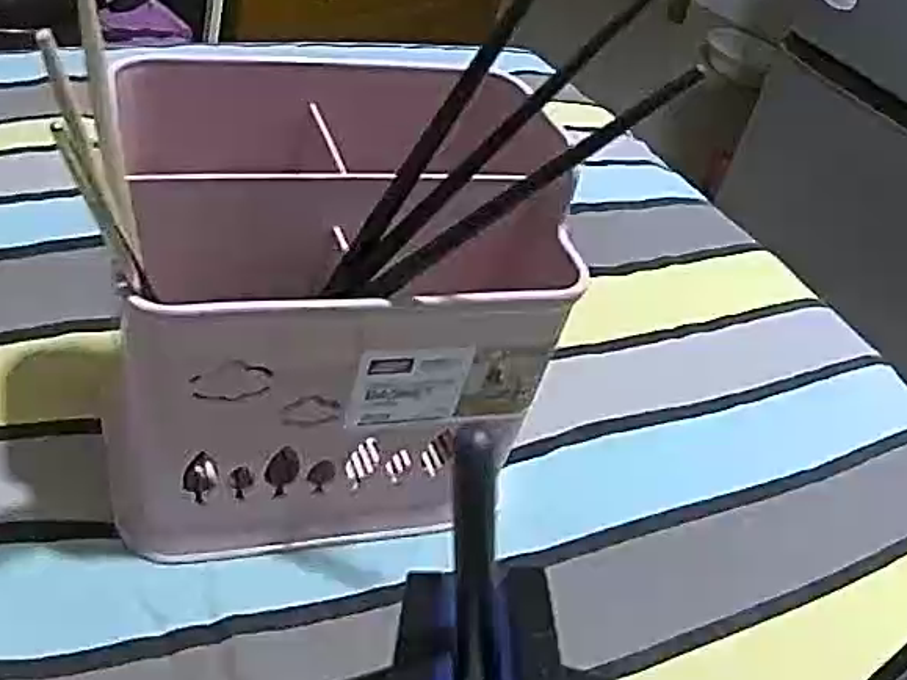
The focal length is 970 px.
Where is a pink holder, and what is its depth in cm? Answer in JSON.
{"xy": [325, 370], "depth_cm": 28.4}
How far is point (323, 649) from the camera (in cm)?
30.3
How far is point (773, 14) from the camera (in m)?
2.948
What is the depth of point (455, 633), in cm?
10.7
